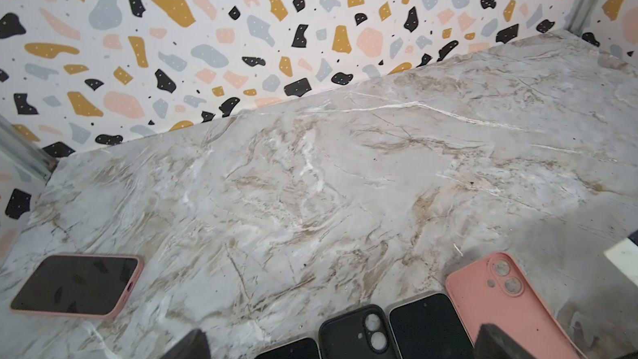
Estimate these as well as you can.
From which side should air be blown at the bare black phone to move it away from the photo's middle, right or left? left
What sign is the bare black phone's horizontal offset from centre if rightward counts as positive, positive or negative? positive
